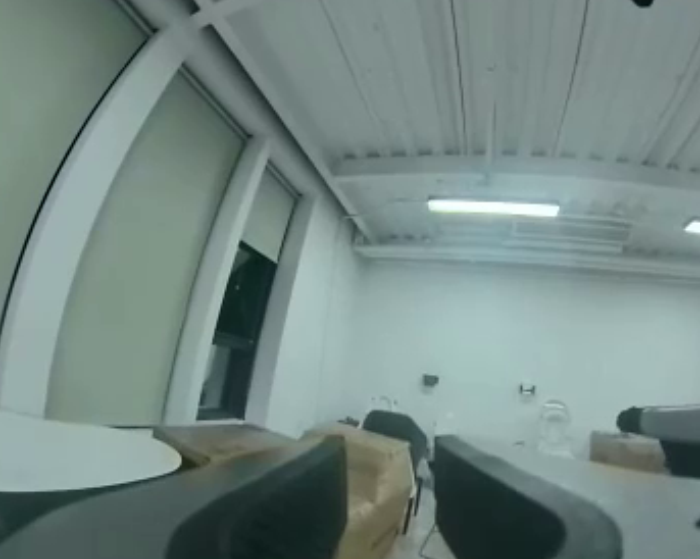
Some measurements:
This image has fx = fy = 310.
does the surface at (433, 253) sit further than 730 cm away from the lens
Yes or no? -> No
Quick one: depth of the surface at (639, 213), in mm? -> About 2289 mm
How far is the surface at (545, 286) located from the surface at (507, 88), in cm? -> About 251.5 cm
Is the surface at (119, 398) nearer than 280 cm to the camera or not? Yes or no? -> Yes
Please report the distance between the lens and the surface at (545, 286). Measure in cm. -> About 329.0 cm
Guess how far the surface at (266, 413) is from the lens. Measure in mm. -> About 2452 mm
